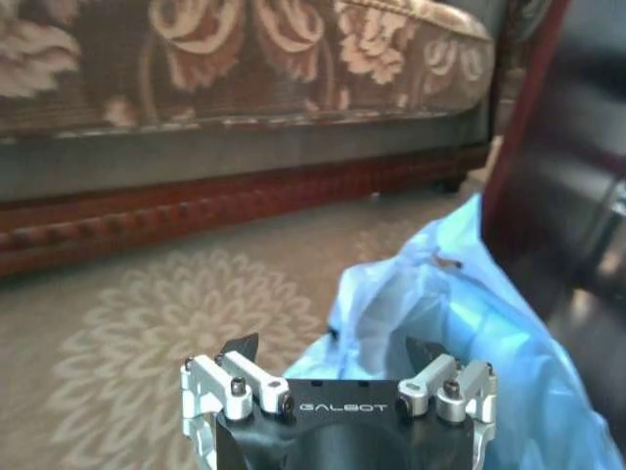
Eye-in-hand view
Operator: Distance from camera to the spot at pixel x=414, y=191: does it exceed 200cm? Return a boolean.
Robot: false
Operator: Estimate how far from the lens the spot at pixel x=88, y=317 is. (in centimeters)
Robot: 56.3cm
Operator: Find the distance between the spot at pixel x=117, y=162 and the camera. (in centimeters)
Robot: 52.5cm
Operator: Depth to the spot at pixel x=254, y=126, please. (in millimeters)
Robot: 563mm
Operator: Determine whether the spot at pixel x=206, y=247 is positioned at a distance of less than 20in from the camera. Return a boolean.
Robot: false
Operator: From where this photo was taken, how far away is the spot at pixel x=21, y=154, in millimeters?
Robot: 449mm
